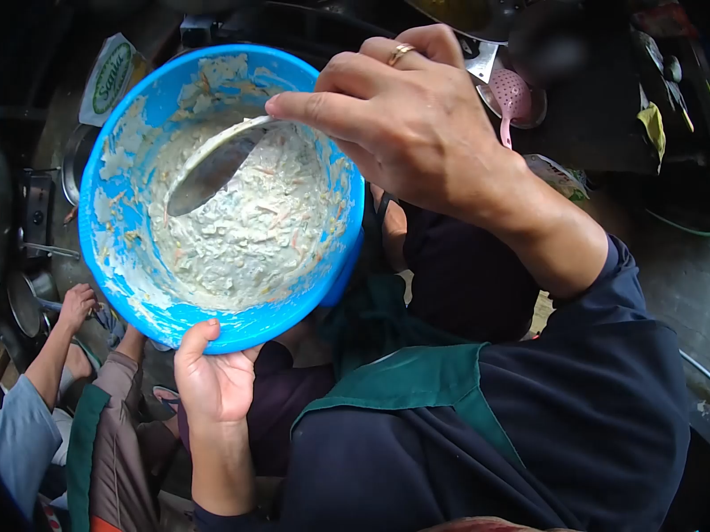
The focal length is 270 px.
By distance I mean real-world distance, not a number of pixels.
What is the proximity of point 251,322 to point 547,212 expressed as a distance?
26.3 cm

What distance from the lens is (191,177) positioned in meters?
0.166

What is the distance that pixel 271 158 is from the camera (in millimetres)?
287

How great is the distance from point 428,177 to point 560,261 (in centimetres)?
13.1

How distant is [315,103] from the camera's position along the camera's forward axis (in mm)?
112

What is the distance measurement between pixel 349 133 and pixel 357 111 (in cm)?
1.2

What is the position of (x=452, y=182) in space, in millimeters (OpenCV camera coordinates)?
(48, -41, 124)

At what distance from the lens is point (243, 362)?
23.6 cm

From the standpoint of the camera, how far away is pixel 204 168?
0.559 ft

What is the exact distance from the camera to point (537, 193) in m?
0.141

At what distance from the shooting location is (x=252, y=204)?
0.921ft

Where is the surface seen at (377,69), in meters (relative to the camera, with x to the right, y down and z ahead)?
(0.009, -0.092, 0.103)

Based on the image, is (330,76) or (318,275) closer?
(330,76)

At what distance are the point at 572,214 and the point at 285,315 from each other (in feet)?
0.831

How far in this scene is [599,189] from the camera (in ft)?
2.510

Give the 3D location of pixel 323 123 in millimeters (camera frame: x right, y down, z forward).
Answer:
(-15, -66, 114)

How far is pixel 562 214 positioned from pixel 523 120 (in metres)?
0.651

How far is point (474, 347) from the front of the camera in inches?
8.70

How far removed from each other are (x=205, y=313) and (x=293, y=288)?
10.4cm
